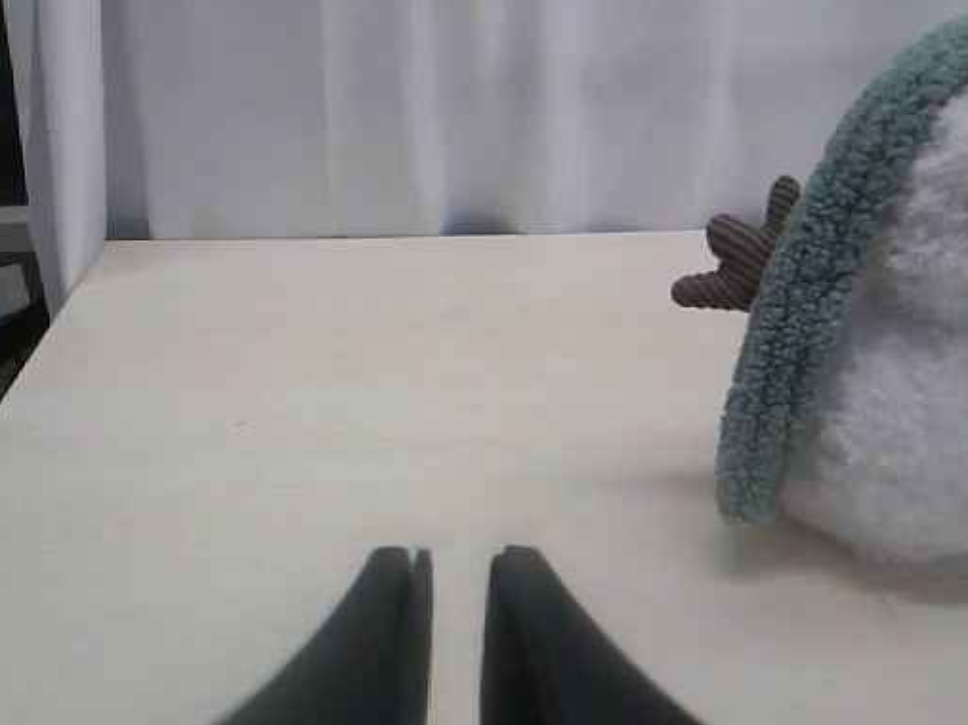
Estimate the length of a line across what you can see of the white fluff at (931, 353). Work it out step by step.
Real size ≈ 15.5 cm
Edges: (931, 136), (931, 558)
Size in pixels = 558 − 136 = 422 px
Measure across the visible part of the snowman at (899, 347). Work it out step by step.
Real size ≈ 18.3 cm
Edges: (899, 62), (899, 559)
Size in pixels = 559 − 62 = 497 px
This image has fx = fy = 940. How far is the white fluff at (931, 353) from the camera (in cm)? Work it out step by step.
Depth = focal length × real size / size in pixels = 940 × 15.5 / 422 = 34.5 cm
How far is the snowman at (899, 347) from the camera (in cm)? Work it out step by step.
Depth = focal length × real size / size in pixels = 940 × 18.3 / 497 = 34.6 cm
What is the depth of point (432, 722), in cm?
33.2
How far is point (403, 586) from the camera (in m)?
0.101
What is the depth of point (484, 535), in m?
0.414
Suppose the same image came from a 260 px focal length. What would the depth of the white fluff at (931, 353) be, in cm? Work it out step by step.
Depth = focal length × real size / size in pixels = 260 × 15.5 / 422 = 9.5 cm
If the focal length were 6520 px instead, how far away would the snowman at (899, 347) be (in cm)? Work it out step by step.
Depth = focal length × real size / size in pixels = 6520 × 18.3 / 497 = 240.1 cm
